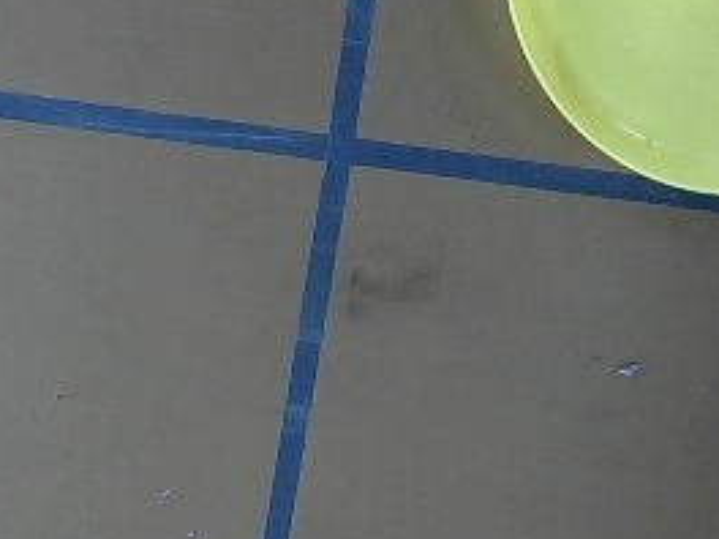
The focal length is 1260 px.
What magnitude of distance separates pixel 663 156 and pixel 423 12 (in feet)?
0.34

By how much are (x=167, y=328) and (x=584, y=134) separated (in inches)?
6.68

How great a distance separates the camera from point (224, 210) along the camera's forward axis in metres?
0.47

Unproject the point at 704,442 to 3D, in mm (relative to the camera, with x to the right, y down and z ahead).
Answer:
(137, 69, 516)

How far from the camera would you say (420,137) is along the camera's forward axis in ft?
1.56

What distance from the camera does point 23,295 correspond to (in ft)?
1.53

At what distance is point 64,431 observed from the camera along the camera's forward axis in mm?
480

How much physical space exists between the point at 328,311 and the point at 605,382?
11.4cm

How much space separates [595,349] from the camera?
1.646 feet

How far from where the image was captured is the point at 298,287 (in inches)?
18.91

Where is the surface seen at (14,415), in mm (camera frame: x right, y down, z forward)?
(-133, 56, 476)

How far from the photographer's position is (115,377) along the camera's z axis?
1.568 ft

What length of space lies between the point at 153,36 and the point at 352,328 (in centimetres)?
13.3

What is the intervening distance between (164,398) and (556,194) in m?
0.17

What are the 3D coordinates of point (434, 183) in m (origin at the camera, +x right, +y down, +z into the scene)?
(0.028, -0.032, 0.479)

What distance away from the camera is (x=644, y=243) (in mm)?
495

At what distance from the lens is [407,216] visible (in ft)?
1.57

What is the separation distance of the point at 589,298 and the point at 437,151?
84mm
